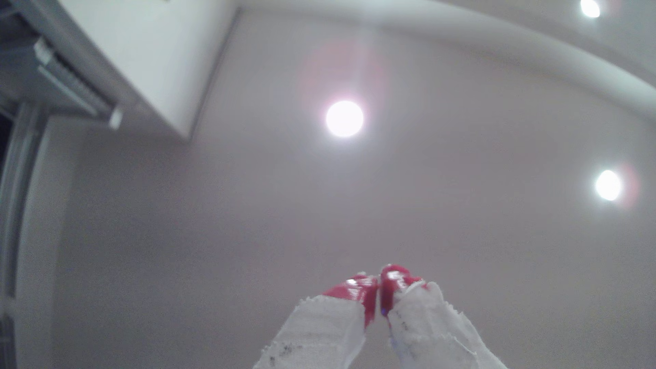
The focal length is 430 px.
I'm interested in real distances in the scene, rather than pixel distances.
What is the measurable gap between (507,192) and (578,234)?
0.280 metres

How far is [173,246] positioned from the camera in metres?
1.086

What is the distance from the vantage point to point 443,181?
3.670ft

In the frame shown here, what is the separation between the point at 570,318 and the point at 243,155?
1.064 meters

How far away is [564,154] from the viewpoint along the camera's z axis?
45.28 inches

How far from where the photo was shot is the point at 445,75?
1206 millimetres

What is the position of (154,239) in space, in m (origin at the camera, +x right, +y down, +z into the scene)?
(-0.544, 0.131, 1.091)

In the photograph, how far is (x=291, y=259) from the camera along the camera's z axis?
107.3cm

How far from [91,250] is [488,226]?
1189mm

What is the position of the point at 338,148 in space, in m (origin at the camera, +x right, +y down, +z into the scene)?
(-0.018, -0.124, 1.143)

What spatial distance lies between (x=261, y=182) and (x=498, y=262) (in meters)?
0.676

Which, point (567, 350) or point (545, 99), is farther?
point (545, 99)

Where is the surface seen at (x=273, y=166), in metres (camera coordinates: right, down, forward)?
(-0.192, -0.075, 1.132)

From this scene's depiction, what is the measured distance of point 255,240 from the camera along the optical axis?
3.560ft

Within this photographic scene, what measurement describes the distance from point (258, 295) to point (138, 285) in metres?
0.376

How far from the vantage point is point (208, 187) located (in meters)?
1.120

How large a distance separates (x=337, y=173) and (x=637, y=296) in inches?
42.76

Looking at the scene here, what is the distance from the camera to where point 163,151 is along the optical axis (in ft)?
3.772

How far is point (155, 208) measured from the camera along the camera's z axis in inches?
43.74
